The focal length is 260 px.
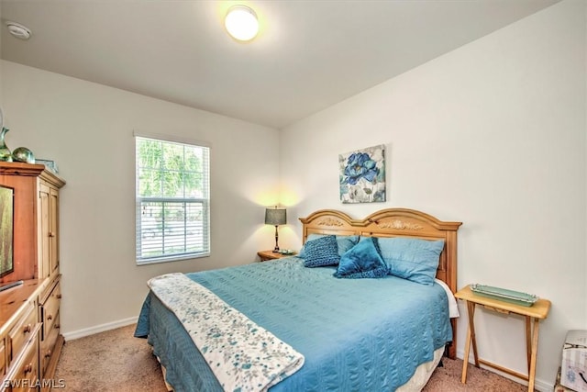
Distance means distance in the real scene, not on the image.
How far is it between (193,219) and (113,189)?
1.02m

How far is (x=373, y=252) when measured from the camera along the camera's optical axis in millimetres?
2547

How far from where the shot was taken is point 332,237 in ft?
10.3

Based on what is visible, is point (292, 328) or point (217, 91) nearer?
point (292, 328)

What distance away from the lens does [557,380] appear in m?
1.61

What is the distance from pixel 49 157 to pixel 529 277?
4.48m

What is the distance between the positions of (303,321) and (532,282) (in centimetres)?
181

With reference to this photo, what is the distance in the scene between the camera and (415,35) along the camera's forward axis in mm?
2186

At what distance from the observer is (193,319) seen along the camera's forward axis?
157cm

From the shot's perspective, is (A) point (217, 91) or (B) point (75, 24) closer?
(B) point (75, 24)

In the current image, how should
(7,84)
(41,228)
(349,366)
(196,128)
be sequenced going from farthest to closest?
1. (196,128)
2. (7,84)
3. (41,228)
4. (349,366)

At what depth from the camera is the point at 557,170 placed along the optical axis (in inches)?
73.9

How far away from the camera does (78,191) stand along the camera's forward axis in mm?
2820

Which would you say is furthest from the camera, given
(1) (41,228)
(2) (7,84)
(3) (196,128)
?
(3) (196,128)

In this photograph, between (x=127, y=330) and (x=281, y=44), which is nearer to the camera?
(x=281, y=44)

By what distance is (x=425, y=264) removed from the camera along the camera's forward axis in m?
2.30

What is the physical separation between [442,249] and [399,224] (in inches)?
19.6

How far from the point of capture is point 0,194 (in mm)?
1517

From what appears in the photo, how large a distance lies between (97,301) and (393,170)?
361 cm

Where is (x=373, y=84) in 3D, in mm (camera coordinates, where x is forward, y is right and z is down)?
(3020, 931, -1298)

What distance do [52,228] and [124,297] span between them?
1.16 m

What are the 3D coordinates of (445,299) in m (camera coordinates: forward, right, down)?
(2.20, 1.28, 0.88)

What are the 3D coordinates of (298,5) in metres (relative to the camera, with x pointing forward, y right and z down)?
(1.84, 0.04, -1.35)
